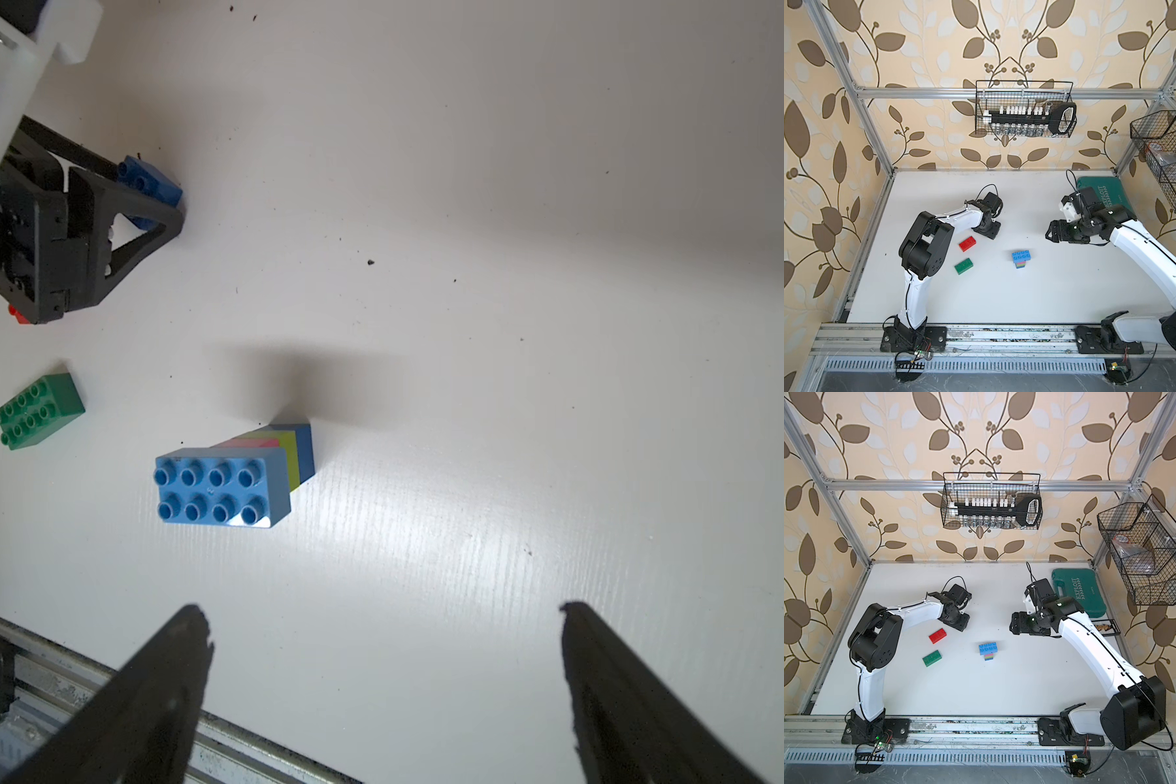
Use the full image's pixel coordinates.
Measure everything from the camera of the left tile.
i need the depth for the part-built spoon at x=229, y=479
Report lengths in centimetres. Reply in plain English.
Seen from the camera, the part-built spoon at x=229, y=479 lies at a depth of 20.4 centimetres.
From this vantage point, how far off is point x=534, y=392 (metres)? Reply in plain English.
The camera sees point x=534, y=392 at a depth of 0.238 metres.
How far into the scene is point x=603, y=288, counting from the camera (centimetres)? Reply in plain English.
From where the picture was taken, point x=603, y=288 is about 22.4 centimetres away.
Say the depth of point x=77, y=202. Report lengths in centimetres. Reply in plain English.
Point x=77, y=202 sits 21.5 centimetres from the camera.
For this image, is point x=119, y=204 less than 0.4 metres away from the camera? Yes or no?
Yes
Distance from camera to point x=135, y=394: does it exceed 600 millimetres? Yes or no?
No
